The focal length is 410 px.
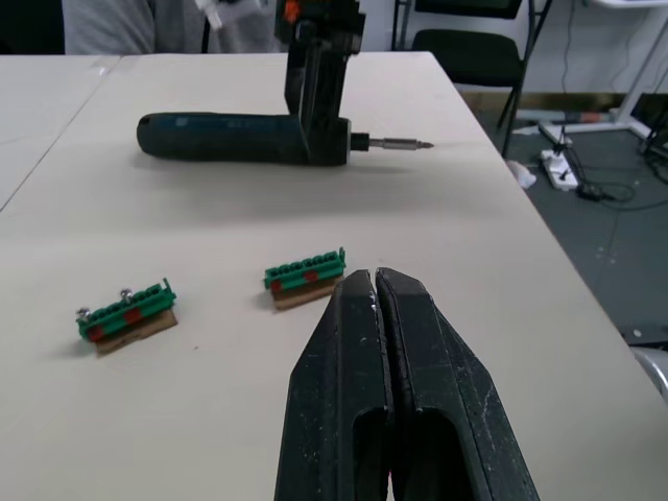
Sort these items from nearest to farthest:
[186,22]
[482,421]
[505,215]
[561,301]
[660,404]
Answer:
1. [482,421]
2. [660,404]
3. [561,301]
4. [505,215]
5. [186,22]

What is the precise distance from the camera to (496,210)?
30.9 cm

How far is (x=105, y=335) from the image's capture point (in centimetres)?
21.1

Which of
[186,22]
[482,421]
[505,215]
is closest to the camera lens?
[482,421]

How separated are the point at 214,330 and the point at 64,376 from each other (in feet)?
0.244

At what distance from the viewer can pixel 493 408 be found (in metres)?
0.061

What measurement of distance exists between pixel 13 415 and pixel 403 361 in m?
0.207

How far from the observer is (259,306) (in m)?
0.235

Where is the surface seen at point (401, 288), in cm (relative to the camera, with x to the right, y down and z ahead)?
(1.3, 0.8, 8.1)

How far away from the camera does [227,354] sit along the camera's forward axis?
0.695 feet

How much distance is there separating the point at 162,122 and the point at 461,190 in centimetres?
24.3

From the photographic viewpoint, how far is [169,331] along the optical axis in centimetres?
22.1

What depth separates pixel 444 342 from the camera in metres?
0.069

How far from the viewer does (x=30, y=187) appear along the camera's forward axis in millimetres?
317

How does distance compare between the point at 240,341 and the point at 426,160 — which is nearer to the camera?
the point at 240,341

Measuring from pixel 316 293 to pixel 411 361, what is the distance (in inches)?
6.95

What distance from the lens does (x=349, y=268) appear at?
0.257m

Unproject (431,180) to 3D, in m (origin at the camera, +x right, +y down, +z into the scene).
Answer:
(0.079, -0.056, 0.334)

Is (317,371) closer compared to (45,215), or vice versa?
(317,371)

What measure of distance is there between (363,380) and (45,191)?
0.346 metres

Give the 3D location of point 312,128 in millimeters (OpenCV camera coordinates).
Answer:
(-16, -89, 305)

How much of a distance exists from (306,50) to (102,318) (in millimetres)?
209

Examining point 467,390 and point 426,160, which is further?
point 426,160
